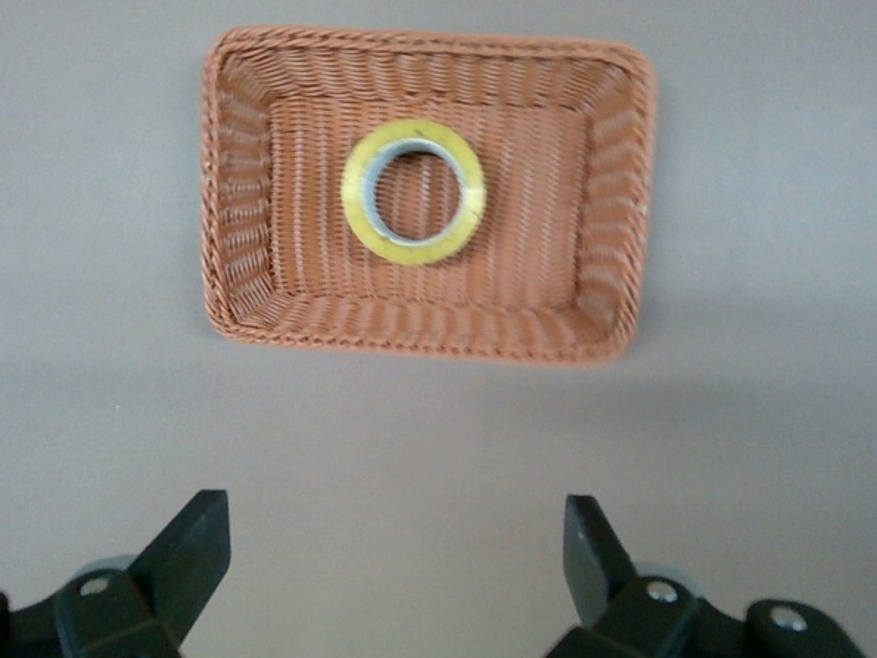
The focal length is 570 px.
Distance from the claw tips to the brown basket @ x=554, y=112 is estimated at 40.9cm.
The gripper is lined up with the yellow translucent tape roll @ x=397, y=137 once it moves 1.8cm to the left and 17.1cm up.
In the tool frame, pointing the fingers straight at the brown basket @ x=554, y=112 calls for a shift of 11.3cm to the right and 20.1cm up.
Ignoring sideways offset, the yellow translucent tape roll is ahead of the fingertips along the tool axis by 29.5cm.
